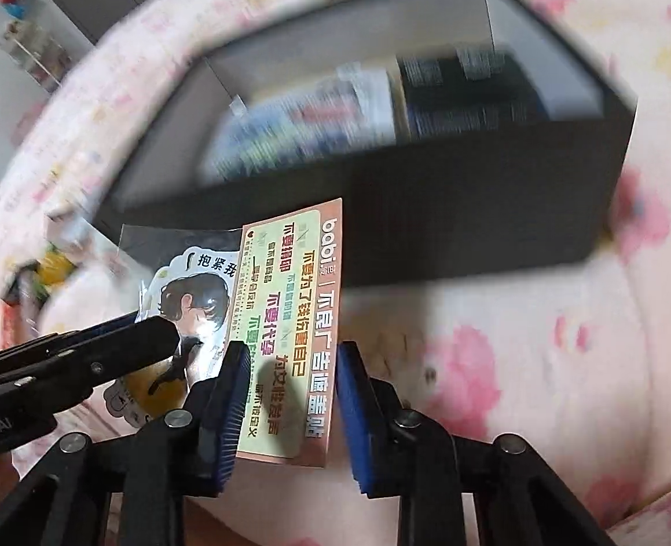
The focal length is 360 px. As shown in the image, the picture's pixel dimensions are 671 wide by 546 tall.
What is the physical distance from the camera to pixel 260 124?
28.1 centimetres

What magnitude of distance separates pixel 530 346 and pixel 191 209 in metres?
0.19

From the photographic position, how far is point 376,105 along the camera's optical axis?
23.8 centimetres

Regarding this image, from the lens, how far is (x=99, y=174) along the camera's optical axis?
0.43m

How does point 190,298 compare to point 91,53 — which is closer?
point 190,298

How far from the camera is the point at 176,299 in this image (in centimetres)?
16.5

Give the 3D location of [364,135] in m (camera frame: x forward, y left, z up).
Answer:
(0.227, -0.021, 0.091)

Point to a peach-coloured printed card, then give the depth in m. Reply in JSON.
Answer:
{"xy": [290, 326], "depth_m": 0.134}

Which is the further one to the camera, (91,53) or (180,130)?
(91,53)

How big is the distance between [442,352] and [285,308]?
0.09 metres

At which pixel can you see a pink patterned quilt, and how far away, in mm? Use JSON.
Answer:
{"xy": [557, 383], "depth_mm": 152}

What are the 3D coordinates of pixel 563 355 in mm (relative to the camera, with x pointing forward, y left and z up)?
(157, -120, -43)

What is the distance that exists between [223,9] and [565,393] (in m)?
0.84

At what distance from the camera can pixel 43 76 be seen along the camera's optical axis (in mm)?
1593

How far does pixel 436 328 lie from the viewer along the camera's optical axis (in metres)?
0.19

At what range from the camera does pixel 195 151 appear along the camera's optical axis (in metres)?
0.29

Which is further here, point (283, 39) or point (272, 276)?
point (283, 39)

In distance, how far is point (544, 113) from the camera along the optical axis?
108mm

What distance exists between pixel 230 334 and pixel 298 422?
0.163 ft

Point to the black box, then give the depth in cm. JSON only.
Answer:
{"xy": [412, 204], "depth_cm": 15.3}
